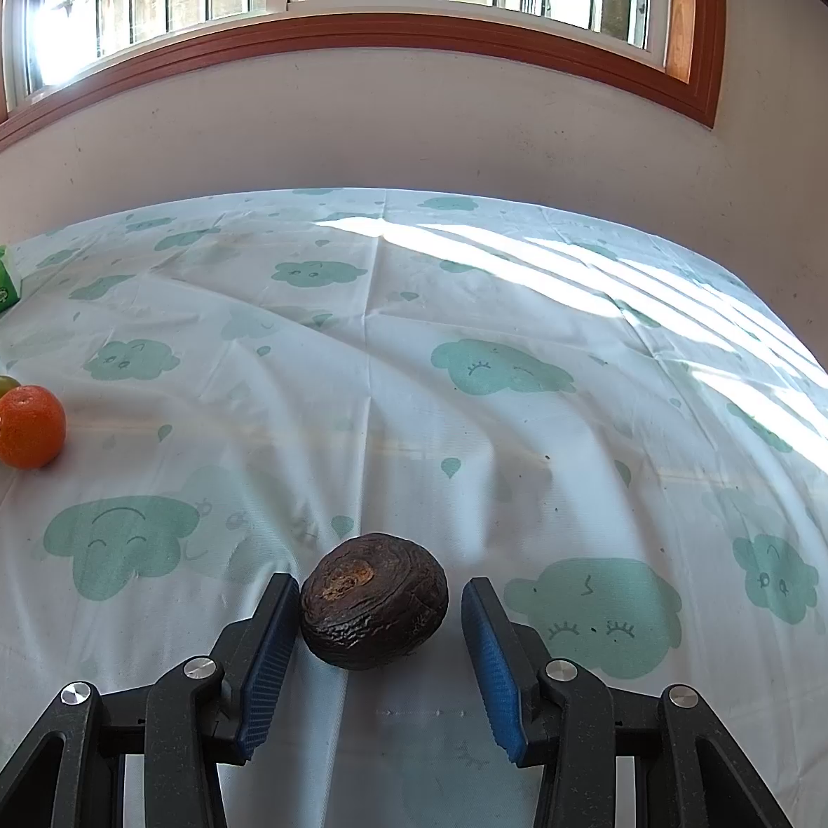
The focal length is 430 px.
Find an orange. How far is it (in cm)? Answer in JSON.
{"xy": [27, 419], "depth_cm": 13.9}
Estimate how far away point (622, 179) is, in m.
0.524
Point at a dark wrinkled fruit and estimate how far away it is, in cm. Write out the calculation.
Location: (374, 596)
Edges: (302, 634), (439, 566)
Apparent span = √((439 - 302)² + (634 - 566)²) = 153 px
Actual span ≈ 3.8 cm
Depth = focal length × actual span / apparent span = 430 × 3.8 / 153 = 10.7 cm
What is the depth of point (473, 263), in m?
0.287
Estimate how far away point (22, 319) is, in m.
0.259
